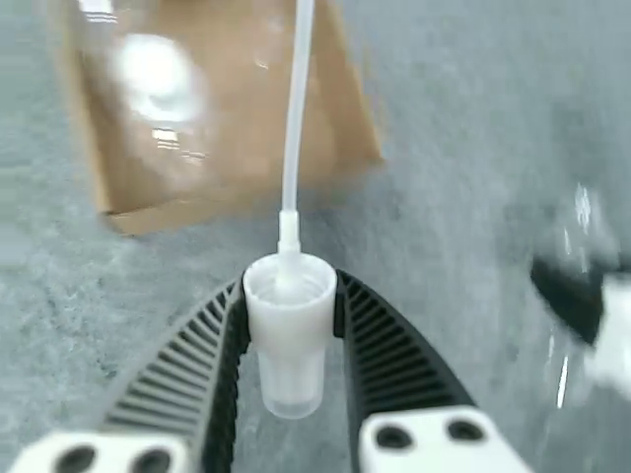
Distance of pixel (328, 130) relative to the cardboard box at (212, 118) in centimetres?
7.2 centimeters

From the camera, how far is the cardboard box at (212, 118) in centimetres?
27.3 centimeters

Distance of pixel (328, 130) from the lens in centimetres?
28.1 centimeters

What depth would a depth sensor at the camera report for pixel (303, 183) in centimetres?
27.3 centimeters

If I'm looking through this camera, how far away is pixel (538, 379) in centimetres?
27.9 centimeters

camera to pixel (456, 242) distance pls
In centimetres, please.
28.2 centimeters

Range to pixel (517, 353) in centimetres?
27.9 centimeters

